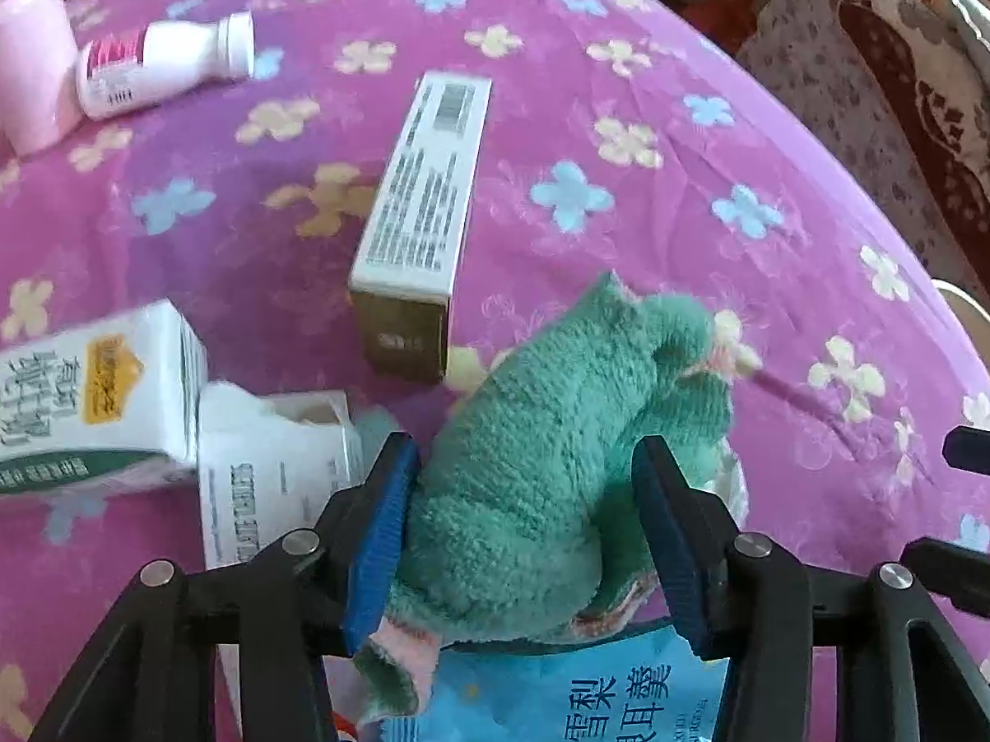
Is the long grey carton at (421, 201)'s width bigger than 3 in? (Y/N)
N
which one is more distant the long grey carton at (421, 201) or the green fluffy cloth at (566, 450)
the long grey carton
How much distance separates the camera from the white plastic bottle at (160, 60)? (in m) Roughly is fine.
0.19 m
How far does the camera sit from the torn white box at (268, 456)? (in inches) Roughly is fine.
5 in
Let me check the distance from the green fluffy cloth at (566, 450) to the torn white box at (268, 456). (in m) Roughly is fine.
0.08 m
